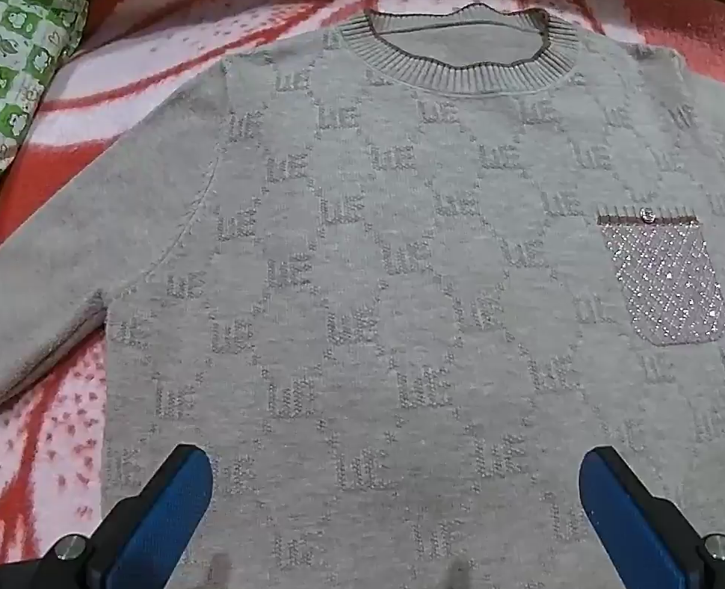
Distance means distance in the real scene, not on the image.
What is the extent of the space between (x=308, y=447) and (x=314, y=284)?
0.09 metres

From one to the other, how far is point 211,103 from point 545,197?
0.24m

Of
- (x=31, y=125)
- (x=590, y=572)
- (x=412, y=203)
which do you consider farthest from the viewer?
(x=31, y=125)

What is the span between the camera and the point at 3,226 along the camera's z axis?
323 mm

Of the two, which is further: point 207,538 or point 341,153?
point 341,153

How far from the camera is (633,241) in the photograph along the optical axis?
0.797ft

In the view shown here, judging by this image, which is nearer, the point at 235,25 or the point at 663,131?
the point at 663,131

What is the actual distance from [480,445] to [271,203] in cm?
18.7

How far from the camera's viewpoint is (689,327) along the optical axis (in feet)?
0.71

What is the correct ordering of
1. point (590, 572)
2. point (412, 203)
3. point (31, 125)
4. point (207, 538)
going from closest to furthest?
point (590, 572) → point (207, 538) → point (412, 203) → point (31, 125)

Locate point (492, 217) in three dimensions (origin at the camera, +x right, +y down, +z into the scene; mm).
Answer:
(75, -45, 258)

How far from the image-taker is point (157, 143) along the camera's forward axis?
1.035 feet

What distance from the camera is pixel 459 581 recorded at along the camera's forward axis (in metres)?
0.18

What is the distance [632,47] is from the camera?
0.998 feet

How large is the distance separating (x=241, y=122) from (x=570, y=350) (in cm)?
25.9

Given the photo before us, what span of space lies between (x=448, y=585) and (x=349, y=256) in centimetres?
17.9

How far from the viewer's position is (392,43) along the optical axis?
12.45 inches

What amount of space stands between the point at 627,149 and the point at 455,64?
0.14 meters

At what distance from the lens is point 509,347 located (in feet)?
0.73

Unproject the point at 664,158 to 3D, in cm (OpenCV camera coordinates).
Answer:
(21.1, -10.0, 26.5)

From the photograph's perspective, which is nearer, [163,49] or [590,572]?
[590,572]

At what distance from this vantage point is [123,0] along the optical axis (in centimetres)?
37.3

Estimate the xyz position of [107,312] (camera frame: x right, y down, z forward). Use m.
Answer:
(-0.160, 0.009, 0.257)
